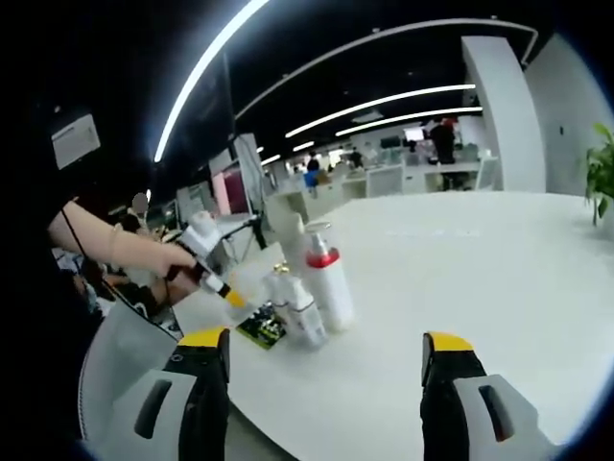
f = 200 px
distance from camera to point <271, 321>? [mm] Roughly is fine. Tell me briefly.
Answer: Point <271, 321> is at a depth of 347 millimeters.
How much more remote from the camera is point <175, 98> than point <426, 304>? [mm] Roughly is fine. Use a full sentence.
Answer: The front-to-back separation from point <426, 304> back to point <175, 98> is 1504 millimeters.
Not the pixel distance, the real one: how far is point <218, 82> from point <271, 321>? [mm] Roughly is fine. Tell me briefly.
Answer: Going straight from point <218, 82> to point <271, 321> covers 775 millimeters.
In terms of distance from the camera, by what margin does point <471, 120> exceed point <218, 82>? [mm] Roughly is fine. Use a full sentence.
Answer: Behind point <218, 82>, at a greater camera distance, sits point <471, 120>, by 2882 millimeters.
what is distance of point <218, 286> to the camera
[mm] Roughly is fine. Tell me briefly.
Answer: The camera's distance to point <218, 286> comes out to 318 millimeters.
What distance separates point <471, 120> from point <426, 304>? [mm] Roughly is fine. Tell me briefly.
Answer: The 3D distance between point <471, 120> and point <426, 304> comes to 5752 millimeters.
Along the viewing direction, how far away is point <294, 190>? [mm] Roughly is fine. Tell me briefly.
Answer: The z-distance from the camera to point <294, 190> is 3470 millimeters.
